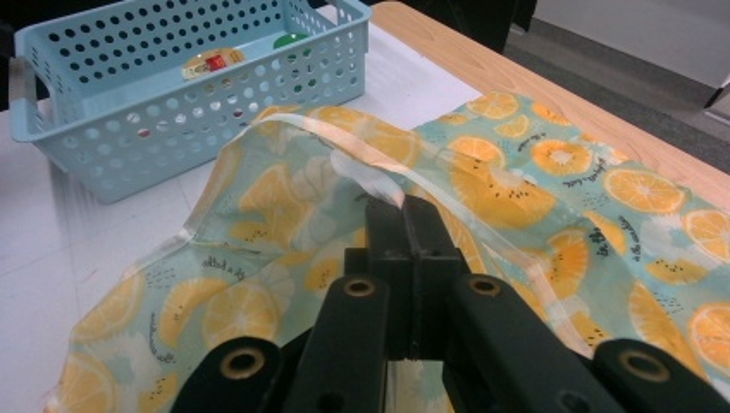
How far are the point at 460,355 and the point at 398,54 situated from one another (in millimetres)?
430

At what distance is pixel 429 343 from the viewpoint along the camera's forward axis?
0.08 meters

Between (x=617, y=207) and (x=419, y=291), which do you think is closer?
(x=419, y=291)

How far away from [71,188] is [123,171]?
0.08 metres

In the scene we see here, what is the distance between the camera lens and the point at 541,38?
166.2 centimetres

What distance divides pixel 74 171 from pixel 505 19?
123.6 centimetres

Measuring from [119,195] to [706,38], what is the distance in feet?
5.51

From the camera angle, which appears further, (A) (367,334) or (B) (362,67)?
(B) (362,67)

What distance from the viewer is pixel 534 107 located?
0.35 meters

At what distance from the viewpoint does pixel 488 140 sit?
328mm

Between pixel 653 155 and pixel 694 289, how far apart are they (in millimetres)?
158

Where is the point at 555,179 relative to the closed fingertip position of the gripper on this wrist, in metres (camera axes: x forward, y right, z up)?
(0.179, 0.140, 0.027)

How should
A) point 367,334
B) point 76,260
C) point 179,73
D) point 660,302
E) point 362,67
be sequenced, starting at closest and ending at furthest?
point 367,334, point 660,302, point 76,260, point 362,67, point 179,73

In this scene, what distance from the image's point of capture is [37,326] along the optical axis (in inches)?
9.96

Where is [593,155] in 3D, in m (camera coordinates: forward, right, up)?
(0.301, 0.185, 0.041)

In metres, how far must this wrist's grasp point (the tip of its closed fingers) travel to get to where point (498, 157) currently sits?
0.23

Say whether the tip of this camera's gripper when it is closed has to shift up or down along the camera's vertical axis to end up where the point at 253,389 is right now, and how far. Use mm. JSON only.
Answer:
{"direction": "down", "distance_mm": 20}

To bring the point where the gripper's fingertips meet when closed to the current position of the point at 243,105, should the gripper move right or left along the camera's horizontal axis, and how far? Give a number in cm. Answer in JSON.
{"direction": "left", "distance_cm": 11.3}

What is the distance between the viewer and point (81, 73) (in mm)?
407

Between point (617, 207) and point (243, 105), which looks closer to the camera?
point (617, 207)

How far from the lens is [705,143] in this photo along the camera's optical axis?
119.4 cm

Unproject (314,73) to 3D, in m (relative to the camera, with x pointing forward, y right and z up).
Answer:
(0.340, -0.046, 0.121)

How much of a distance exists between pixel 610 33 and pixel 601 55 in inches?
3.35

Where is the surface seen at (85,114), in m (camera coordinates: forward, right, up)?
(0.404, -0.304, 0.100)

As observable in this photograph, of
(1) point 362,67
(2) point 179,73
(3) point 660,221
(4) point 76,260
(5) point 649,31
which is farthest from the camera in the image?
(5) point 649,31

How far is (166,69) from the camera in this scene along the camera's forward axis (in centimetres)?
44.9

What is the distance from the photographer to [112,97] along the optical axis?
0.42 m
